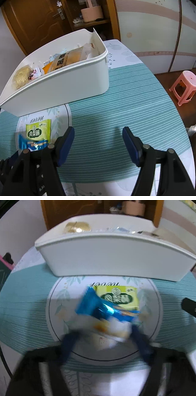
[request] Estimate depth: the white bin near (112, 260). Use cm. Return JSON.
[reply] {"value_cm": 12.8}
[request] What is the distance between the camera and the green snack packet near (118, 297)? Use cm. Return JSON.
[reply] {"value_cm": 12.5}
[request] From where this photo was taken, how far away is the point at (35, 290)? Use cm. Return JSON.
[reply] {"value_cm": 16.3}
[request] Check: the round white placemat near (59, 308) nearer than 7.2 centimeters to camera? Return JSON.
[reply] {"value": false}
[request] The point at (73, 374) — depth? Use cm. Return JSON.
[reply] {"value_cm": 8.6}
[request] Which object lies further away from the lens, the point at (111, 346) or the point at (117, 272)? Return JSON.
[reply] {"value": "point at (117, 272)"}
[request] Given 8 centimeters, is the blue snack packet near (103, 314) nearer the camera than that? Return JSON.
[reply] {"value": false}
